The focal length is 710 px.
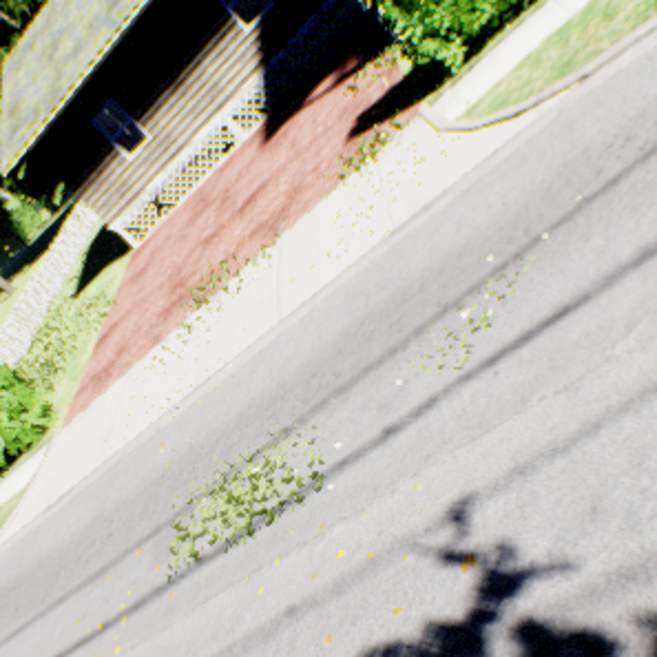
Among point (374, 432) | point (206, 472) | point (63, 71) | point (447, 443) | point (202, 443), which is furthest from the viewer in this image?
point (63, 71)

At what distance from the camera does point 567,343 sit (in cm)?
614

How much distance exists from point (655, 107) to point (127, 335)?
1248 centimetres

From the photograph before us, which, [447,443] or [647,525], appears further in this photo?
[447,443]

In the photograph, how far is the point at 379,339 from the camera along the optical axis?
27.3ft

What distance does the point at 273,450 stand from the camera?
8164 mm

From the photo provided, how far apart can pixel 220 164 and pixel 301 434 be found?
16451 millimetres

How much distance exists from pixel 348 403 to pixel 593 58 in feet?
16.6

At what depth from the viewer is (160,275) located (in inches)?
740

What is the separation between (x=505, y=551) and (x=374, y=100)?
11940 millimetres

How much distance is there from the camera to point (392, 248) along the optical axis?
32.0ft

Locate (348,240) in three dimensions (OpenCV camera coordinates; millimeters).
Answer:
(243, -1230, 11032)

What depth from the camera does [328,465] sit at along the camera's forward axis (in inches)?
284

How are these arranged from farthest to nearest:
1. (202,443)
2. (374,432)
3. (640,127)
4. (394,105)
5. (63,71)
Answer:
(63,71), (394,105), (202,443), (640,127), (374,432)

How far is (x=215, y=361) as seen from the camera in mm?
11434

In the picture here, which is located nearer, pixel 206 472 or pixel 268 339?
pixel 206 472

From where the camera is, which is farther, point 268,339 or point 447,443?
point 268,339

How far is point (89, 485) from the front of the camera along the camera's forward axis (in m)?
11.7

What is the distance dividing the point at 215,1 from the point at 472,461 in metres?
18.4

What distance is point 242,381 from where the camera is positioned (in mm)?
10208

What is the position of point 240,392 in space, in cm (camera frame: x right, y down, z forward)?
(-128, 94, 1000)

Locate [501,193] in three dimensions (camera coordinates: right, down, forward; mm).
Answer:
(1918, -1452, 8781)

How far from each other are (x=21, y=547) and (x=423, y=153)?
954 cm
